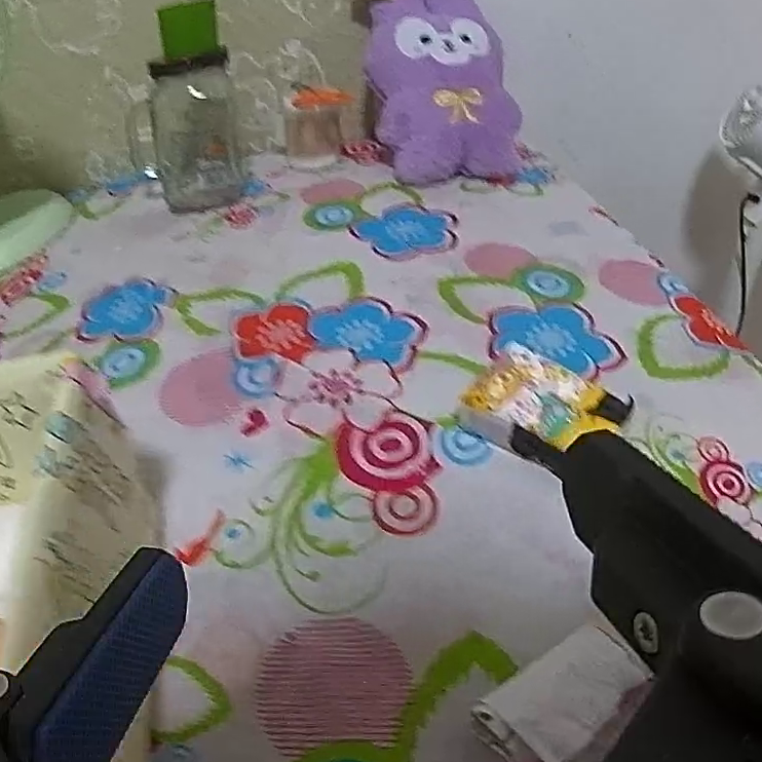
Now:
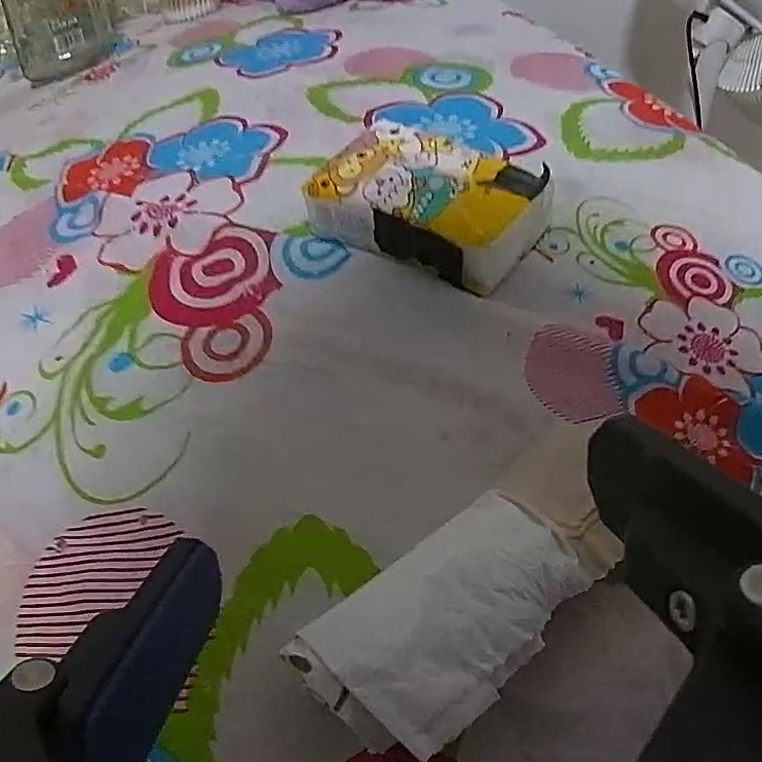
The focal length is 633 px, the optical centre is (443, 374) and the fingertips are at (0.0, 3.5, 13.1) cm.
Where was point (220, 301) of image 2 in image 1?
[395, 473]
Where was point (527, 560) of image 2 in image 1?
[614, 666]
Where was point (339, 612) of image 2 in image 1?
[504, 688]
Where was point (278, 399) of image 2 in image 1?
[448, 554]
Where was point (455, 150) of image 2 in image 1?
[569, 378]
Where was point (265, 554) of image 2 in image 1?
[446, 653]
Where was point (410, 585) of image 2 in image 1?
[544, 675]
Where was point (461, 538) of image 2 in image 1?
[574, 650]
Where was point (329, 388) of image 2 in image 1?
[482, 549]
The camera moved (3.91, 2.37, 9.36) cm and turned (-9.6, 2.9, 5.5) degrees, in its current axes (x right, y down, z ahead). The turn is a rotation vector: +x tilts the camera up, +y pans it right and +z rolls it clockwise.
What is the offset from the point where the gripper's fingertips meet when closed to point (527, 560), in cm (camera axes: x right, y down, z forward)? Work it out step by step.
Match in image 1: (614, 666)
Lens distortion: too large to triangulate
Estimated depth: about 12.4 cm
Right of the camera: about 1.7 cm
Down from the camera: about 3.8 cm
From the fingertips = (right, down, depth) - fingertips = (1.7, 3.8, 12.4) - (0.0, 3.5, 13.1) = (1.7, 0.3, -0.7) cm
If I closed now, would that point be between the fingertips? yes
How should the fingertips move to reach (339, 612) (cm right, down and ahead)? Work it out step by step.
Match in image 1: (504, 688)
Lens distortion: too large to triangulate
Estimated depth: about 11.5 cm
Right of the camera: about -2.0 cm
Down from the camera: about 4.6 cm
From the fingertips = (right, down, depth) - fingertips = (-2.0, 4.6, 11.5) - (0.0, 3.5, 13.1) = (-2.0, 1.1, -1.6) cm
If I closed now, would that point be between the fingertips? maybe
